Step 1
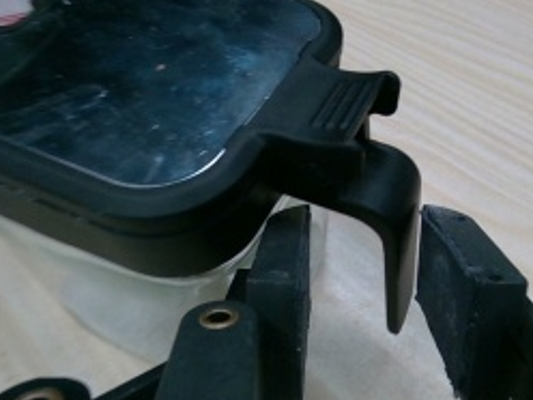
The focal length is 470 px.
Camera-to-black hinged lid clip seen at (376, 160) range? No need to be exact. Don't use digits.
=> three inches
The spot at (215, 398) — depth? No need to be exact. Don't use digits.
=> two inches
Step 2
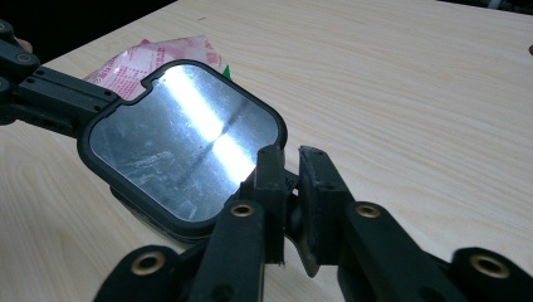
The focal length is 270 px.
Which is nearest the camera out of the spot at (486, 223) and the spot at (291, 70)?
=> the spot at (486, 223)
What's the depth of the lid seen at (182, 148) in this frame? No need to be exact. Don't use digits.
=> five inches
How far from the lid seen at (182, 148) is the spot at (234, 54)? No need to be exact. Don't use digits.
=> ten inches
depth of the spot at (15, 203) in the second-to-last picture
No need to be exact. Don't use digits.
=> four inches
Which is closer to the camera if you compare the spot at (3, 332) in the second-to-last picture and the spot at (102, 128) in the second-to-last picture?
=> the spot at (102, 128) in the second-to-last picture
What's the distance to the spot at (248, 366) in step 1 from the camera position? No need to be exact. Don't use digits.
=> two inches
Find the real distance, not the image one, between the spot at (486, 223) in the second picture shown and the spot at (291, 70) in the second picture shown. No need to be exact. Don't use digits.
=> nine inches
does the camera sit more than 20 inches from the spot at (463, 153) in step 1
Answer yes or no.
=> no
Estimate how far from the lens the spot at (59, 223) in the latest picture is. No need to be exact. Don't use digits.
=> nine inches
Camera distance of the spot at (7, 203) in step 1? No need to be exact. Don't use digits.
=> four inches
